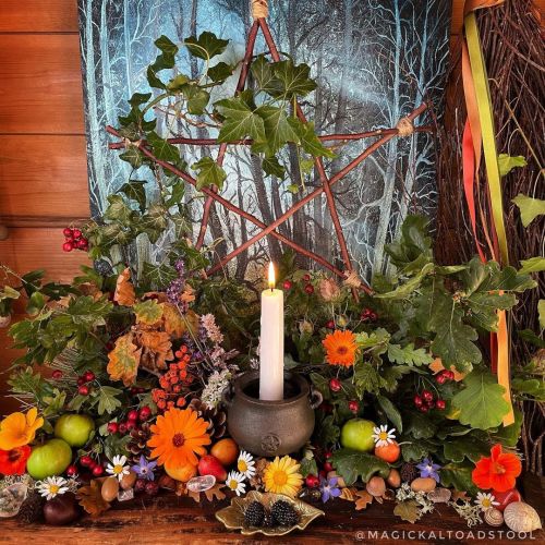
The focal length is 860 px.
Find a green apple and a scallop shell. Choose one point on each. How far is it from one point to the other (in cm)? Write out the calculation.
Green apple: pixel (49, 459), depth ≈ 79.7 cm
Scallop shell: pixel (521, 518), depth ≈ 75.1 cm
Gap across the image ≈ 42.7 cm
Depth gap = 79.7 - 75.1 = 4.6 cm
Total distance = sqrt(gap across the image^2 + depth gap^2) = sqrt(42.7^2 + 4.6^2) = 42.9 cm
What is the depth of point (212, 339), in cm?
84.5
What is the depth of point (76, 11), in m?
0.92
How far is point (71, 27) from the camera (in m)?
0.93
